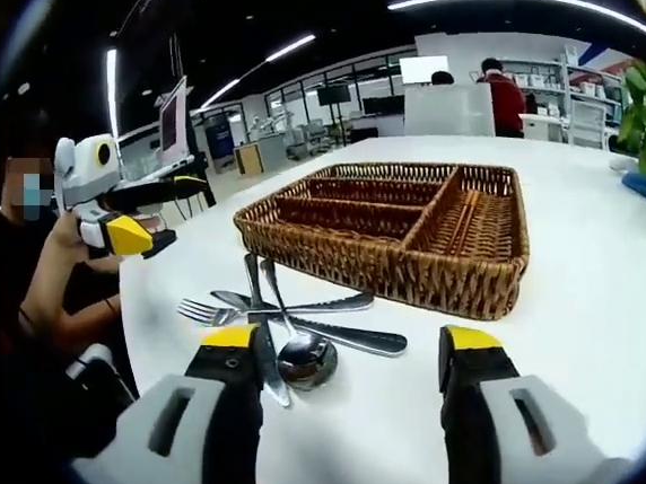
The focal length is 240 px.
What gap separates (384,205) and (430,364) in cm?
17.2

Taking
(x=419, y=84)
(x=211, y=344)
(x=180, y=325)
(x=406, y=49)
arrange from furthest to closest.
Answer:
(x=406, y=49)
(x=419, y=84)
(x=180, y=325)
(x=211, y=344)

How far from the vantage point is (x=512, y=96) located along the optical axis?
1.206 metres

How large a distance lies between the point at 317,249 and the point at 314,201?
0.114 meters

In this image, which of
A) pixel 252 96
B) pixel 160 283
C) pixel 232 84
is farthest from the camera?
pixel 252 96

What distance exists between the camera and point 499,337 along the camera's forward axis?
4.88 inches

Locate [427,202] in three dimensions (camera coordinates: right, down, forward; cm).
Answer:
(14.2, -5.3, 30.1)

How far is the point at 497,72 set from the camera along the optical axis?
1188 mm

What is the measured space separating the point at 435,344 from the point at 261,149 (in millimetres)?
5055

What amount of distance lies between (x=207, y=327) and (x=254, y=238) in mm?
133

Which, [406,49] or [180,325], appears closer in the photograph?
[180,325]

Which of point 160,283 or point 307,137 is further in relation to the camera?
point 307,137

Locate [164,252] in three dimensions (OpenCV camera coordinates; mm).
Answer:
(-336, 26, 424)

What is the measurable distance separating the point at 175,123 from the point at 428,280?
776mm

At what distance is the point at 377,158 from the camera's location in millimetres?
669

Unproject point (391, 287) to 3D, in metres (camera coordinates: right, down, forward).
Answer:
(0.055, 0.037, 0.187)

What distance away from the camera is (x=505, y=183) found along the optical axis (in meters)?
0.275

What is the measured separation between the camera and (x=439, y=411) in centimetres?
9.9

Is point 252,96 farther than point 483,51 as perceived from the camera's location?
Yes

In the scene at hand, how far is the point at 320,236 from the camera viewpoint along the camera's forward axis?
216 mm

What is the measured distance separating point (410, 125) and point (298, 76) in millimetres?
5031

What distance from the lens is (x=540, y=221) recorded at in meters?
0.213

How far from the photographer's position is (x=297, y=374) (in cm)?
12.1
